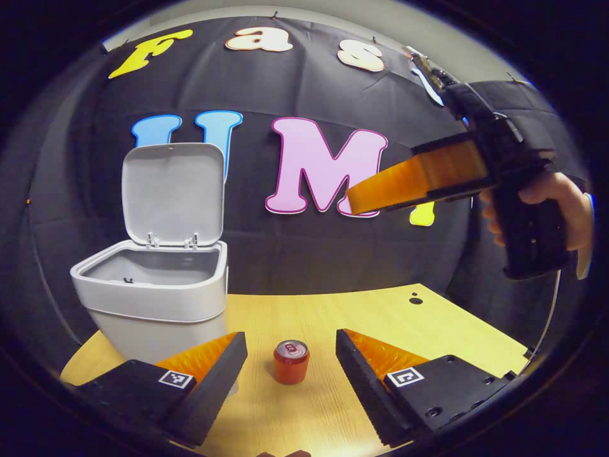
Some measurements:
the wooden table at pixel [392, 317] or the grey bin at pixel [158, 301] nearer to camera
grey bin
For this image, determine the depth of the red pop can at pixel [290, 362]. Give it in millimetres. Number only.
261
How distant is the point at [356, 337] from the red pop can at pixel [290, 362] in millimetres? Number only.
217
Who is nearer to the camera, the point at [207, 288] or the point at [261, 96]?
point at [207, 288]
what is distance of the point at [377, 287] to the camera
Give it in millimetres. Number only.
739
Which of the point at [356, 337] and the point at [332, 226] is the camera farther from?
point at [332, 226]
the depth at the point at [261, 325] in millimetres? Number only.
502
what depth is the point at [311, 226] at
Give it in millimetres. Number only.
598
